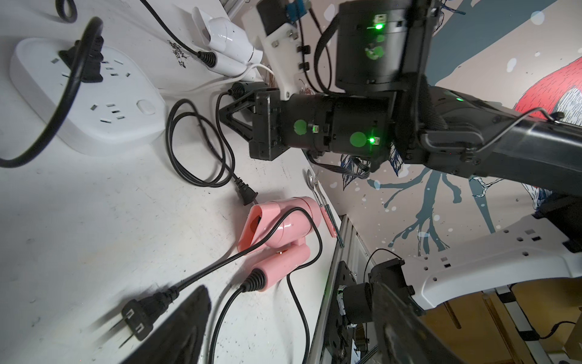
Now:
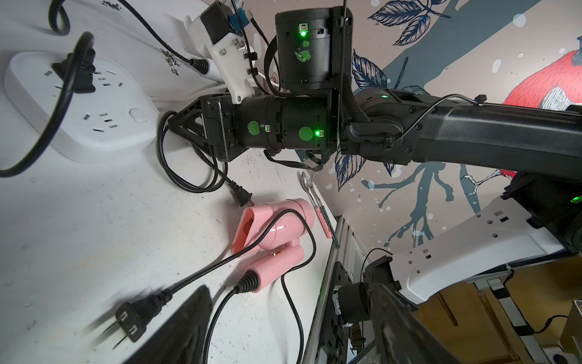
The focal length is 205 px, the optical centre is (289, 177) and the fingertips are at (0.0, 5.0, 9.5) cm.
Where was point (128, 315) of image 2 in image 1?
[135, 312]
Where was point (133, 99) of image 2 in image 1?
[141, 91]
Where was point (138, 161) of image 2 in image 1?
[145, 154]
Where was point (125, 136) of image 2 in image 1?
[133, 128]
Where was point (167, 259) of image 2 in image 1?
[173, 255]
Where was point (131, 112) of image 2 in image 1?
[138, 104]
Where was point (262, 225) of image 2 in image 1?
[270, 223]
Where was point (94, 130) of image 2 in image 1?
[101, 121]
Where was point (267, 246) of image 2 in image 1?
[274, 244]
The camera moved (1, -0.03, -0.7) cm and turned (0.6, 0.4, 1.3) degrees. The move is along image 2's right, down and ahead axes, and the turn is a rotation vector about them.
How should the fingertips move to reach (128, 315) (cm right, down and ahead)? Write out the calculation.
Match in image 1: (135, 312)
Lens distortion: small
With the camera's turn undone = (135, 312) rotated by (-0.6, -0.4, -1.3) degrees = (135, 319)
Disparity in x = 135 − 128 = 7 px, too small to triangulate
Depth ≈ 16.0 cm
Right of the camera ≈ -12.6 cm
Down from the camera ≈ 10.1 cm
Offset = (right, down, depth) − fingertips = (-12.6, 10.1, 16.0) − (0.0, 5.0, 9.5) = (-12.6, 5.1, 6.5) cm
Would the fingertips close on that exact spot? no
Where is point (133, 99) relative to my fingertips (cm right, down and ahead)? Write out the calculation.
Match in image 1: (141, 91)
Lens distortion: small
With the camera's turn undone = (141, 91) rotated by (-0.6, -0.4, -1.3) degrees = (138, 96)
Disparity in x = 138 − 133 = 5 px, too small to triangulate
Depth ≈ 23.0 cm
Right of the camera ≈ -17.6 cm
Down from the camera ≈ -8.2 cm
Offset = (right, down, depth) − fingertips = (-17.6, -8.2, 23.0) − (0.0, 5.0, 9.5) = (-17.6, -13.2, 13.5) cm
Would the fingertips close on that exact spot? no
